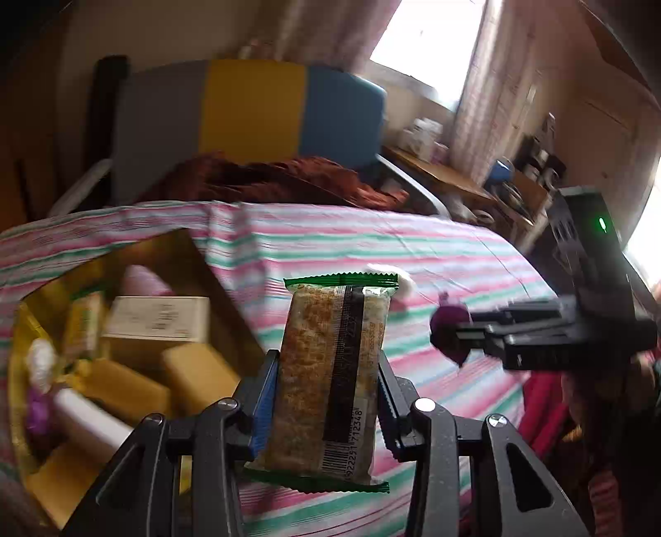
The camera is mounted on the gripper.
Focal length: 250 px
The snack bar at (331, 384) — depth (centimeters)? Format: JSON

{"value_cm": 9.7}

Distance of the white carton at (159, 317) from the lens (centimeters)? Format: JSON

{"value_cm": 19.0}

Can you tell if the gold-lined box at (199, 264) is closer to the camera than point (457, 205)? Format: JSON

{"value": true}

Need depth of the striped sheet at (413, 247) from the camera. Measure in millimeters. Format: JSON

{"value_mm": 491}

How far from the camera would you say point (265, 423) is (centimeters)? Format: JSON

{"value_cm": 7.9}

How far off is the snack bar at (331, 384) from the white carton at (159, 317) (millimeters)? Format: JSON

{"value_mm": 176}

